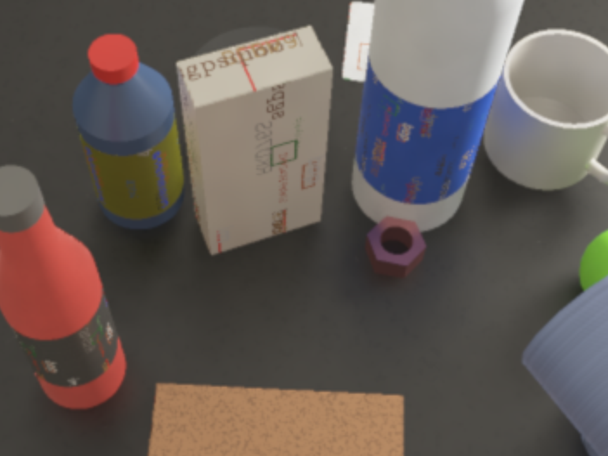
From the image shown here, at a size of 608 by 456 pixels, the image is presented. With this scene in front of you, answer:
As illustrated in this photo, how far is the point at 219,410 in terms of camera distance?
2.208ft

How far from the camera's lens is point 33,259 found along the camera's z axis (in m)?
0.54

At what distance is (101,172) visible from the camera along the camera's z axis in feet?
2.33

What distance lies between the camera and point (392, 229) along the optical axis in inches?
29.71
